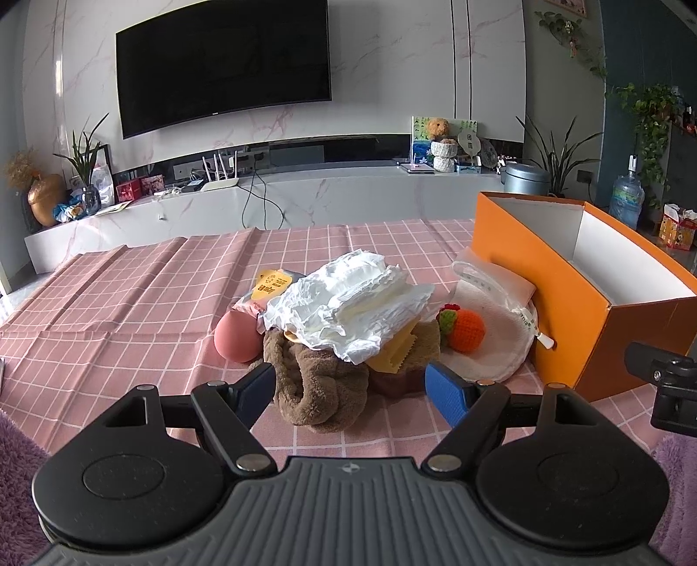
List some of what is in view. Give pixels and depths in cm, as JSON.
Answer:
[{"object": "pink ball", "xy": [235, 338], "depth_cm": 30.1}, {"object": "pink checked tablecloth", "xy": [131, 305], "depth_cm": 42.0}, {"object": "yellow cloth", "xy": [392, 355], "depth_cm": 26.0}, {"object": "brown plush", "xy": [323, 388], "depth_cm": 21.2}, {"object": "low white TV bench", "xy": [258, 207], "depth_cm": 153.9}, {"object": "wall-mounted TV", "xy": [222, 65], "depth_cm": 126.4}]

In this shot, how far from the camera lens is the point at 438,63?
1432 mm

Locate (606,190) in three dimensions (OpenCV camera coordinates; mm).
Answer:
(1987, -787, 1863)

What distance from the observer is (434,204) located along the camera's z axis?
1.62 meters

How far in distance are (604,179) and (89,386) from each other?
2.89 meters

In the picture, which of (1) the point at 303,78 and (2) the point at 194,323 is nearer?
(2) the point at 194,323

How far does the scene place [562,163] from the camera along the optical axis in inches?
61.72

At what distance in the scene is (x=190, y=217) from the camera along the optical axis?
1.52 metres

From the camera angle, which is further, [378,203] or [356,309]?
[378,203]

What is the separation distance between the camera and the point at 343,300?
0.24 m

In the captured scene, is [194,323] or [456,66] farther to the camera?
[456,66]

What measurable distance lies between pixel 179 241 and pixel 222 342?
42.0 centimetres

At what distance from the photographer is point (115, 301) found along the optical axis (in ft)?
1.40

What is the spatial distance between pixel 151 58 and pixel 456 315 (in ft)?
6.36

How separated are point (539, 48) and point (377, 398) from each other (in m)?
2.29

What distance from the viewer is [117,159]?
1.51m

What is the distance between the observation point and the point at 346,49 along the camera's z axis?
137.4 centimetres

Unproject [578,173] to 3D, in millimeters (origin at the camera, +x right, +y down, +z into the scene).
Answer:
(1645, -857, 1824)
